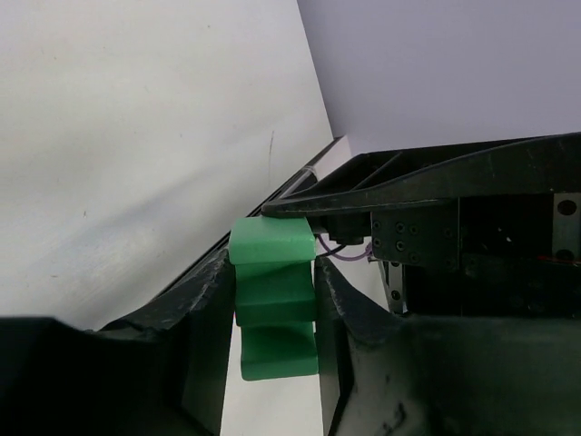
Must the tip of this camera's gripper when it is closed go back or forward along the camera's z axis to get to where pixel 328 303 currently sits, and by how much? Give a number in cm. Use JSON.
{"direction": "back", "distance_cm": 5.5}

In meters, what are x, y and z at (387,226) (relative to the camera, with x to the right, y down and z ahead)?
(0.053, 0.003, 0.195)

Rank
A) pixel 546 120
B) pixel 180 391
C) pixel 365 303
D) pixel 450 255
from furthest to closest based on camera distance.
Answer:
1. pixel 546 120
2. pixel 450 255
3. pixel 365 303
4. pixel 180 391

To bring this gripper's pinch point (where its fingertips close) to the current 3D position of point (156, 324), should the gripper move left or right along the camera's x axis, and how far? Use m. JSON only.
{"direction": "left", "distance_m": 0.022}

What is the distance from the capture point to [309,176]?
0.646m

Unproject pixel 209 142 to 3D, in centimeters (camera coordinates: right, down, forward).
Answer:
(-10.4, -10.1, 45.6)

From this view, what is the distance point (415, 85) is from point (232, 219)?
455mm

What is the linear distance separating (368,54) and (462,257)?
2.063ft

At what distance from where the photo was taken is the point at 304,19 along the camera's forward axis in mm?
709

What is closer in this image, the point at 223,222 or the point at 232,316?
the point at 232,316

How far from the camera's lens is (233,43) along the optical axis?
50.6 centimetres

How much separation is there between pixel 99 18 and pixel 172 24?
94 millimetres

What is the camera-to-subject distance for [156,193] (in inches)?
15.11

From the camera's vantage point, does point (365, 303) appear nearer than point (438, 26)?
Yes

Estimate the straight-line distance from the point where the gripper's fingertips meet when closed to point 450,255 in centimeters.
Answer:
8.6

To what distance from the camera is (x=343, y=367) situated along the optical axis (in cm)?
6.5

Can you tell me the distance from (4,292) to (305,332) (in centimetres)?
25.3

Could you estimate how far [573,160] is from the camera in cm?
12.4

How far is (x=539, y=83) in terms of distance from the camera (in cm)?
59.6

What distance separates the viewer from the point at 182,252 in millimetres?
410

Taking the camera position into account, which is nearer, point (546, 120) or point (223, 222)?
point (223, 222)

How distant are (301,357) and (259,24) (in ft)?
1.841

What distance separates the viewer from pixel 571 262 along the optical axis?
14.2 centimetres

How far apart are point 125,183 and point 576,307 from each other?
1.173ft

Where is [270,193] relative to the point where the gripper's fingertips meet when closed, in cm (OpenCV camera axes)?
(-2.5, -6.2, 41.6)

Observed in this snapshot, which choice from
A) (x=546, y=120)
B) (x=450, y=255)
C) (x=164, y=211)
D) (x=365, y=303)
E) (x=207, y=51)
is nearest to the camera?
(x=365, y=303)

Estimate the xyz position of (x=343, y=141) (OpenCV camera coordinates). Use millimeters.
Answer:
(118, -178, 791)
